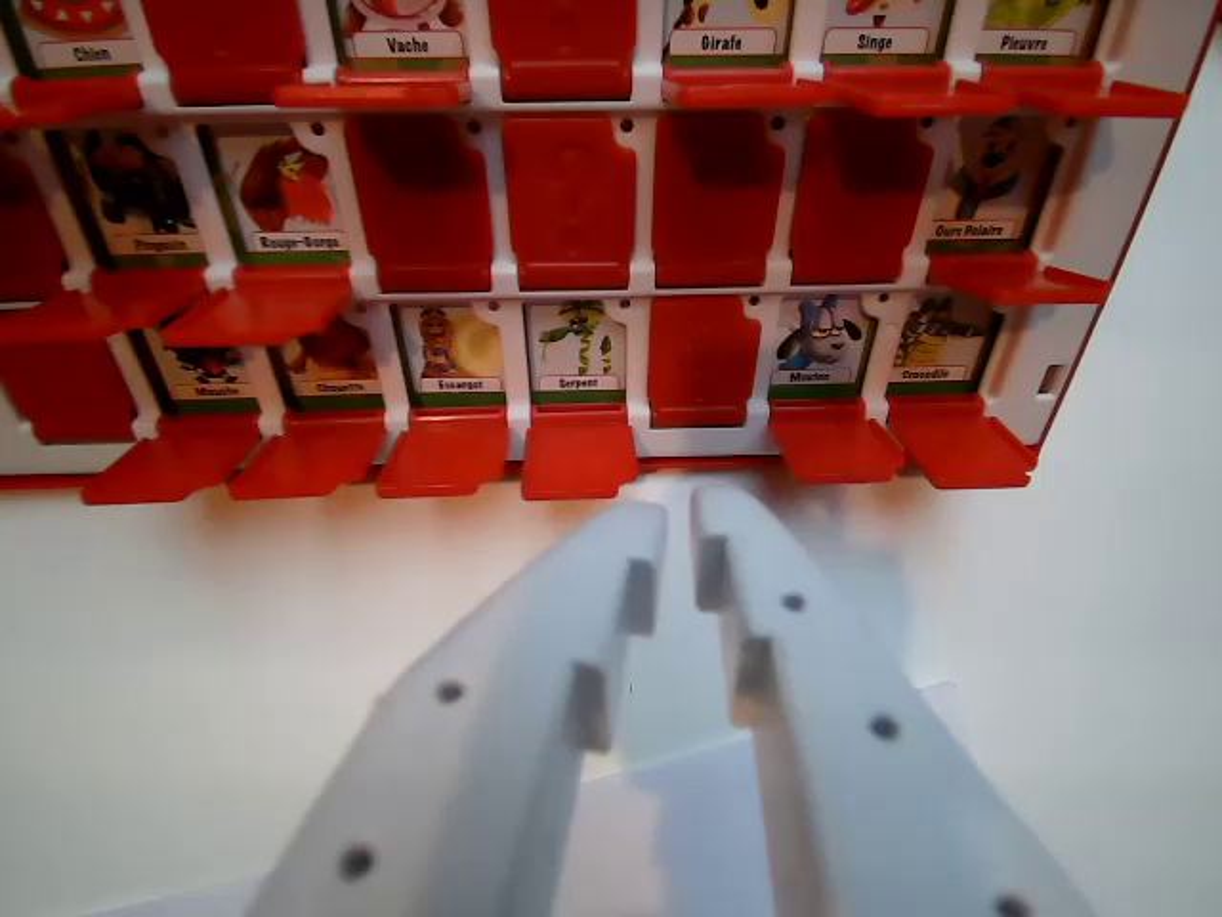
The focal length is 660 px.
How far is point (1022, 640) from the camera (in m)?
0.184
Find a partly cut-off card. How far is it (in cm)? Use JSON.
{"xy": [451, 348], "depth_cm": 17.0}
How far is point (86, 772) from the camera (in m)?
0.167
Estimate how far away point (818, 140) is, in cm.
13.8
